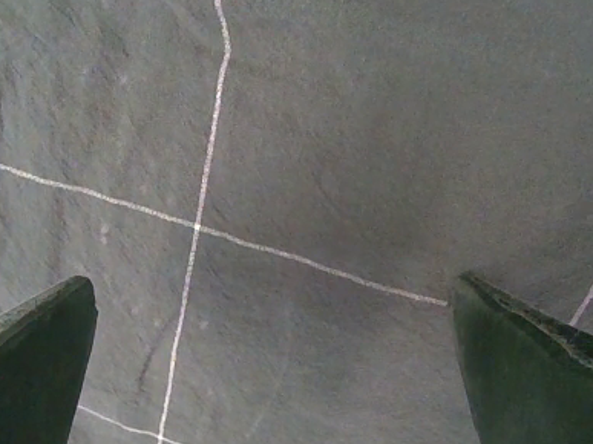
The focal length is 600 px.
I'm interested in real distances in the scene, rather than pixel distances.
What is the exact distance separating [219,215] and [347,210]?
0.114 ft

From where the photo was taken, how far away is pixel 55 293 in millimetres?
128

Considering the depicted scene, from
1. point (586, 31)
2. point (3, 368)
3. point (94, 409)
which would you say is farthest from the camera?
point (94, 409)

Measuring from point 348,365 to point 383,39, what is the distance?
92mm

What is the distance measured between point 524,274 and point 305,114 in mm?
67

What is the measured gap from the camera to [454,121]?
135 millimetres

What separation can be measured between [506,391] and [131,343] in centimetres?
12.0

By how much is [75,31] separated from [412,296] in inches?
4.30

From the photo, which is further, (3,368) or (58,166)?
(58,166)

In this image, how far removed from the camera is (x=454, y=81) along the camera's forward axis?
0.131m

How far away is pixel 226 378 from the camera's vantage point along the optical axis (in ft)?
0.616

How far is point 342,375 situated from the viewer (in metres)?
0.176

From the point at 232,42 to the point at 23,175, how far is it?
77 mm

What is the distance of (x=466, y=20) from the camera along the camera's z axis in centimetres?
12.5

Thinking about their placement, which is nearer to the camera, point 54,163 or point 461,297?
point 461,297

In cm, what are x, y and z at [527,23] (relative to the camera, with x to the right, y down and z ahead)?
(4.7, -4.1, 12.3)

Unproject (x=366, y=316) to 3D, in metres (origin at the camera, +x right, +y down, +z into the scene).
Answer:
(0.019, 0.026, 0.165)

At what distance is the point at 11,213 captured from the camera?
0.178 m

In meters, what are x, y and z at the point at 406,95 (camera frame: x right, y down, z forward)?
(0.025, -0.028, 0.135)

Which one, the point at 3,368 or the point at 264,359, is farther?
the point at 264,359

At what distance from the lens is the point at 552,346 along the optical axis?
9.9 cm

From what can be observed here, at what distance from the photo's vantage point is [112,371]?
19.8 centimetres

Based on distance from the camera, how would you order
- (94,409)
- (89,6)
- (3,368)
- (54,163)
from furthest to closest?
1. (94,409)
2. (54,163)
3. (89,6)
4. (3,368)
